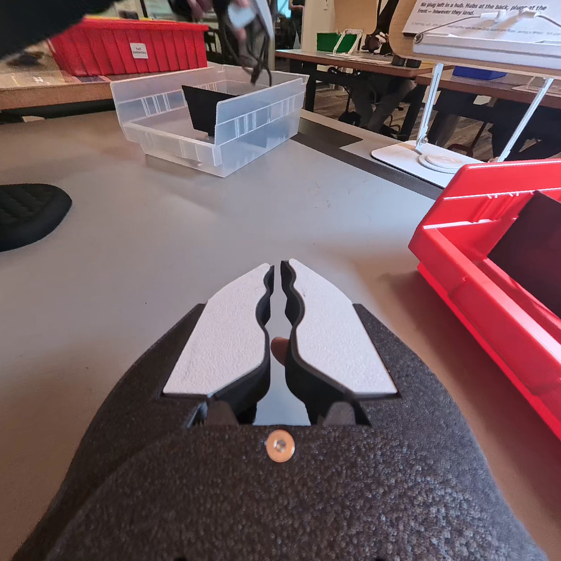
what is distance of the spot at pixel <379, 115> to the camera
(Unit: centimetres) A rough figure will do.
Its depth is about 197 centimetres.
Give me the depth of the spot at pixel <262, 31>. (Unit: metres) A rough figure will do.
About 0.36 metres from the camera.
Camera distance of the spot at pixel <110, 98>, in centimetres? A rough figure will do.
I'd estimate 61 centimetres.
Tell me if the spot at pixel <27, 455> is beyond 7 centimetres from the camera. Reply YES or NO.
YES
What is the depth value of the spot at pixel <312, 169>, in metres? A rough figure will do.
About 0.41 metres from the camera.
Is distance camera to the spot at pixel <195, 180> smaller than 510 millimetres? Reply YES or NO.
YES
